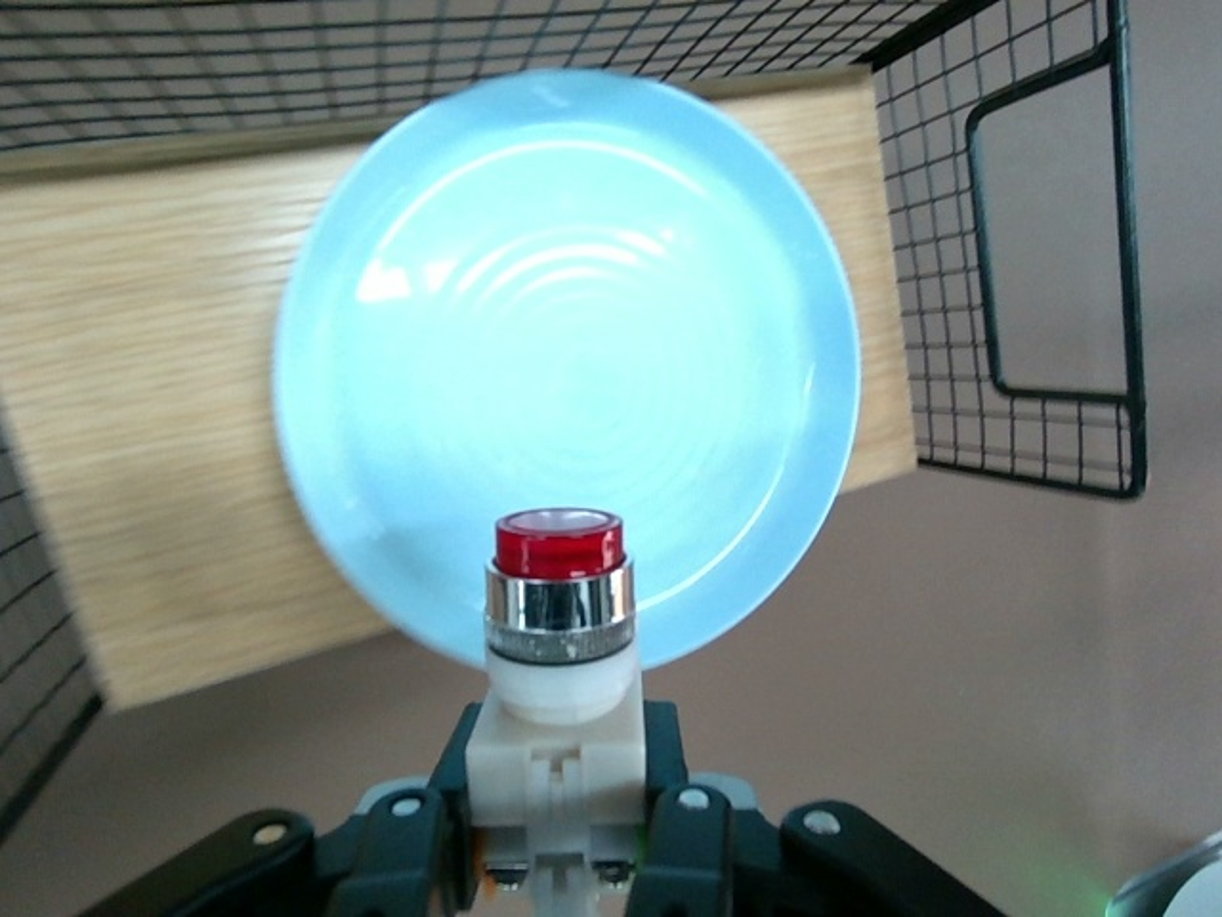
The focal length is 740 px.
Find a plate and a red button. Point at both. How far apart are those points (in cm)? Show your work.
Plate: at (566, 295), depth ≈ 24.3 cm
Red button: at (541, 543), depth ≈ 12.5 cm
Offset across the image ≈ 6.9 cm
Depth offset = 24.3 − 12.5 = 11.8 cm
Distance = √(offset across the image² + depth offset²) = √(6.9² + 11.8²) = 13.7 cm
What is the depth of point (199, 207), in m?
0.210
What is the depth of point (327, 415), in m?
0.221
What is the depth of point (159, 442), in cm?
21.3
